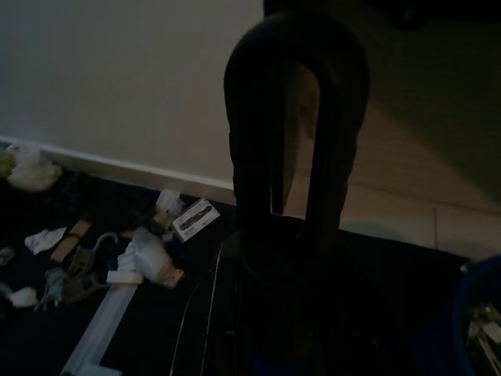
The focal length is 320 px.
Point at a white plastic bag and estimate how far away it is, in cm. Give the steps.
Location: (34, 174)
Opposite edges: (33, 146), (33, 191)
Apparent span = 191 − 146 = 45 px
Physical span ≈ 12.8 cm
Distance from the camera = focal length × physical span / apparent span = 320 × 12.8 / 45 = 91.0 cm
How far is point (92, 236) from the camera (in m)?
0.840
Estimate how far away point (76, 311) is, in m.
0.733
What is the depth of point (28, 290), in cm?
75.3
